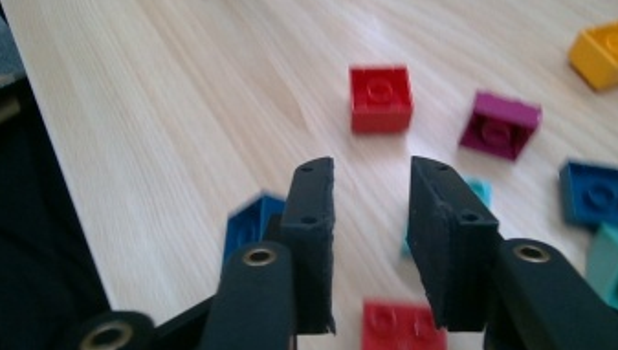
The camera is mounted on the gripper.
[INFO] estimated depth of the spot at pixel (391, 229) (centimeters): 19
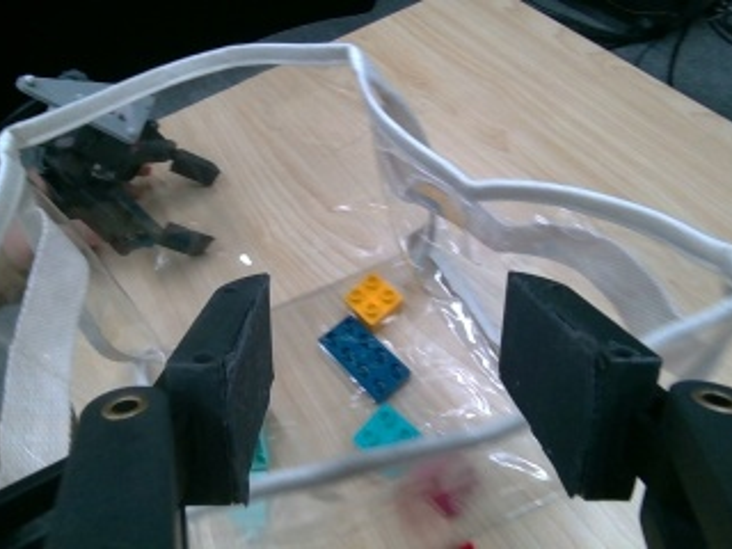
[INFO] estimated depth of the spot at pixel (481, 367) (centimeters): 35
